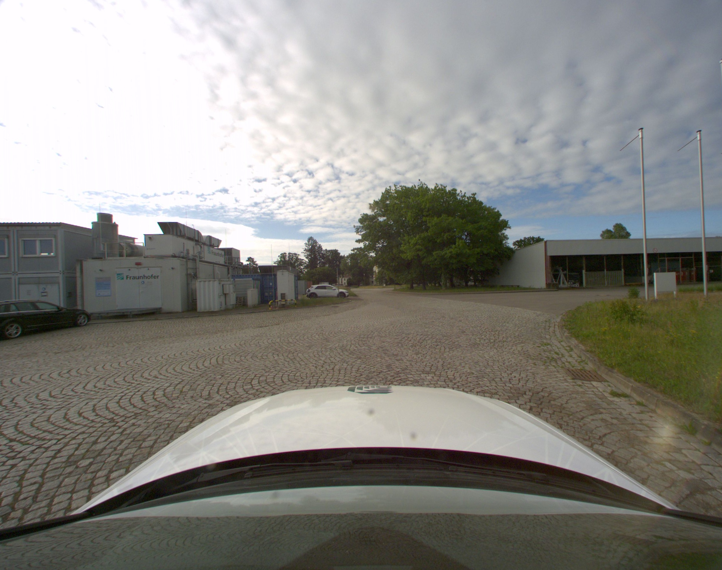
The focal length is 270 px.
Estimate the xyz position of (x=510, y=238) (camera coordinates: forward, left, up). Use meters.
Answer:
(43.83, -23.37, 7.27)

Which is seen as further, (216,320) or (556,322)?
(216,320)

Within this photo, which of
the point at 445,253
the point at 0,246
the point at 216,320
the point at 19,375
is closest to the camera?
the point at 19,375

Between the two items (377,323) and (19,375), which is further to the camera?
(377,323)

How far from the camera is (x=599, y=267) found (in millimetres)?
47819

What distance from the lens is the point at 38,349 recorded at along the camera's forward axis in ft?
27.7

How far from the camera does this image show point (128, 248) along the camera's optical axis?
18.9m

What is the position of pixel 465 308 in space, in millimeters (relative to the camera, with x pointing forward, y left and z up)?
(14187, -5213, -1308)

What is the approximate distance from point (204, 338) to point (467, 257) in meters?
30.0

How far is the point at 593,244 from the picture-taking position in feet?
104

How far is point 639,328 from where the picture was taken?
648cm

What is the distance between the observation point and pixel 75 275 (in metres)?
17.2

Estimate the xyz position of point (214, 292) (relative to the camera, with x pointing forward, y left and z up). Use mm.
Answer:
(17514, 9799, -557)

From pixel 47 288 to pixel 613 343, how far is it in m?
26.6

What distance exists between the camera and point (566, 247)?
3115cm

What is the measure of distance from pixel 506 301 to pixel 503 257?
67.5 ft

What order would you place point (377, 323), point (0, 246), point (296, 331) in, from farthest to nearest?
point (0, 246) → point (377, 323) → point (296, 331)

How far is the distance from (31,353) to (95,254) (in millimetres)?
12271

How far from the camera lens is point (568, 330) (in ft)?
23.8

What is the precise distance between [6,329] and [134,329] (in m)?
3.73

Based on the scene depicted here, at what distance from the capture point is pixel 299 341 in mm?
7338

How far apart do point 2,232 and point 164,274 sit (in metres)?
9.20

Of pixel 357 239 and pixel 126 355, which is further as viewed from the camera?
pixel 357 239
